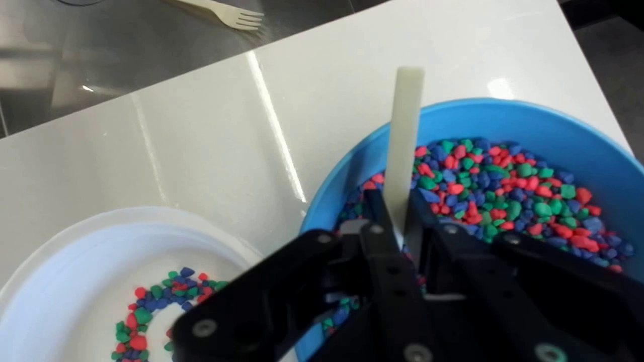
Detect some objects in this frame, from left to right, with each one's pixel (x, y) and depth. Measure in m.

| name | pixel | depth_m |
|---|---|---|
| white bowl | [65, 302] | 0.195 |
| colored pebble | [131, 346] | 0.219 |
| beige fork | [233, 17] | 0.425 |
| colored pebble | [484, 186] | 0.191 |
| blue bowl | [615, 179] | 0.173 |

